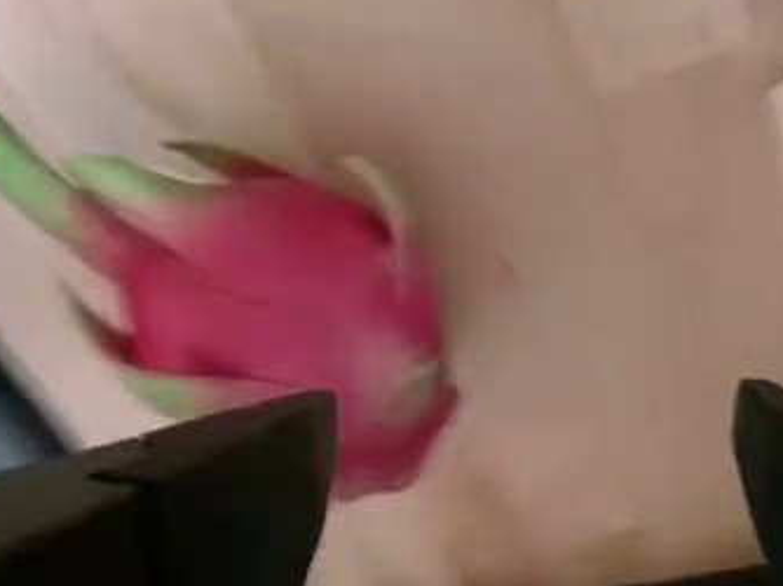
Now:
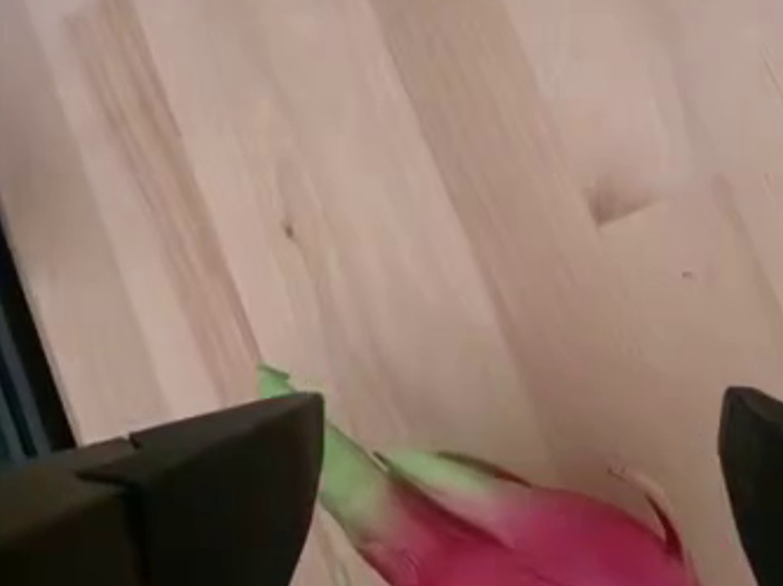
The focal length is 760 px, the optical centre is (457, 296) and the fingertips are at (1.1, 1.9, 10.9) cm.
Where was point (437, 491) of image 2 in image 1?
[117, 205]
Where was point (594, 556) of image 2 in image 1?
[275, 262]
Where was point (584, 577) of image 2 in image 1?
[258, 287]
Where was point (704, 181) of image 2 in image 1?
out of view
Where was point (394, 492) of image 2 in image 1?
[84, 204]
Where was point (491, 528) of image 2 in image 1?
[167, 243]
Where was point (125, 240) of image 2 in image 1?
out of view
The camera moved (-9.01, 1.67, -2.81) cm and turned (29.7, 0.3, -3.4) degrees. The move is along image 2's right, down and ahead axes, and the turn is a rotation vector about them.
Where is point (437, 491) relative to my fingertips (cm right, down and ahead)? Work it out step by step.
In image 1: (117, 205)
Lens distortion: small
Corrected for the turn = (117, 205) rotated by (-29.7, -0.3, 3.4) degrees = (82, 594)
Shift in x = 82 - 437 = -355 px
Pixels from centre = 82 - 457 = -375 px
Depth = (focal length * move right - pixels from centre * move ahead) / shift = (760 * (-9.01) - (-375) * (-2.81)) / (-355) = (-6847.6 - 1053.75) / (-355) = -7901.35 / (-355) = 22.3 cm
Right of the camera = (x - centre x) * depth / focal length = (437 - 457) * 22.3 / 760 = -0.6 cm
Down from the camera = (y - centre y) * depth / focal length = (491 - 296) * 22.3 / 760 = 5.7 cm
From the fingertips = (right, down, depth) - fingertips = (-0.6, 5.7, 22.3) - (1.1, 1.9, 10.9) = (-1.7, 3.8, 11.4) cm
Between the fingers? no
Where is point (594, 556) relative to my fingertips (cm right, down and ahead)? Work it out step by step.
In image 1: (275, 262)
Lens distortion: small
Corrected for the turn = (275, 262) rotated by (-29.7, -0.3, 3.4) degrees = (239, 672)
Shift in x = 239 - 594 = -355 px
Pixels from centre = 239 - 457 = -218 px
Depth = (focal length * move right - pixels from centre * move ahead) / shift = (760 * (-9.01) - (-218) * (-2.81)) / (-355) = (-6847.6 - 612.58) / (-355) = -7460.18 / (-355) = 21.0 cm
Right of the camera = (x - centre x) * depth / focal length = (594 - 457) * 21.0 / 760 = 3.8 cm
Down from the camera = (y - centre y) * depth / focal length = (556 - 296) * 21.0 / 760 = 7.2 cm
From the fingertips = (right, down, depth) - fingertips = (3.8, 7.2, 21.0) - (1.1, 1.9, 10.9) = (2.7, 5.3, 10.1) cm
Between the fingers? no
